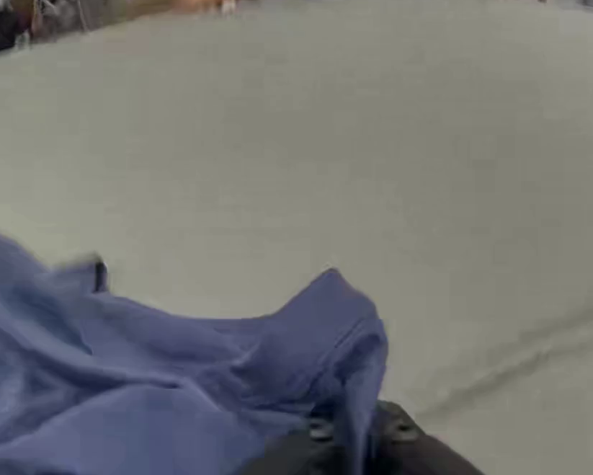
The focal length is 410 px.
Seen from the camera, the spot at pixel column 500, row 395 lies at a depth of 188 millimeters.
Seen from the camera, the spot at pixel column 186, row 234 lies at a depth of 301 millimeters.
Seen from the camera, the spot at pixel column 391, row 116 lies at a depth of 376 millimeters.
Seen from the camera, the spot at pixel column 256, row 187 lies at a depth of 327 millimeters.
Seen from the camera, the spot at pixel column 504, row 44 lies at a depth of 485 millimeters.
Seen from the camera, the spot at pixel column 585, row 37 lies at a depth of 513 millimeters.
